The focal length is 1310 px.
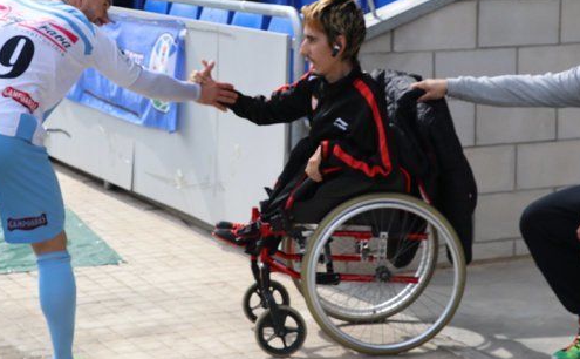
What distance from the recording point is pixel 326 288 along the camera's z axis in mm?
6823

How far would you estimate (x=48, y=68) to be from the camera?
5150mm

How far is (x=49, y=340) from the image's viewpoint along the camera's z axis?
20.1 ft

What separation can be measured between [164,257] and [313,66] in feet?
7.25

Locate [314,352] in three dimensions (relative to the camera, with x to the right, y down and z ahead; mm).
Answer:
(112, 790, 5995)

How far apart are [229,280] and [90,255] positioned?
3.34 feet

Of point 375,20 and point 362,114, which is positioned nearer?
point 362,114

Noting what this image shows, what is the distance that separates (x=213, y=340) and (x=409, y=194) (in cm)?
115

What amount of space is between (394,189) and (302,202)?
42cm

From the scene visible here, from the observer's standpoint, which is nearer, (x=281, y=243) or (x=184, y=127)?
(x=281, y=243)

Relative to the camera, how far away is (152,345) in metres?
6.09

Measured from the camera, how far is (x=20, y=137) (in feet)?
16.5

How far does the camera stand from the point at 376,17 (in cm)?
718

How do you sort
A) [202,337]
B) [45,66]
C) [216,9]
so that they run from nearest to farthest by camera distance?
1. [45,66]
2. [202,337]
3. [216,9]

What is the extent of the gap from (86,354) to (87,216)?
2.87 meters

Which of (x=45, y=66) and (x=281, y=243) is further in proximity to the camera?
(x=281, y=243)

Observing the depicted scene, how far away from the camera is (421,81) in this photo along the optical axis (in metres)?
6.08

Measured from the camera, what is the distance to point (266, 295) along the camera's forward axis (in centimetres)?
588

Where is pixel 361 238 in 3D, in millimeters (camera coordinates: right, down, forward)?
(324, 269, 5961)

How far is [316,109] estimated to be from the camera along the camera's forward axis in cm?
597

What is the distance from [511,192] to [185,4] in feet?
8.17

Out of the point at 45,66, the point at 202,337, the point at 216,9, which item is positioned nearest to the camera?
the point at 45,66

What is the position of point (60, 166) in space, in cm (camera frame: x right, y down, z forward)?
(-185, -11, 1048)
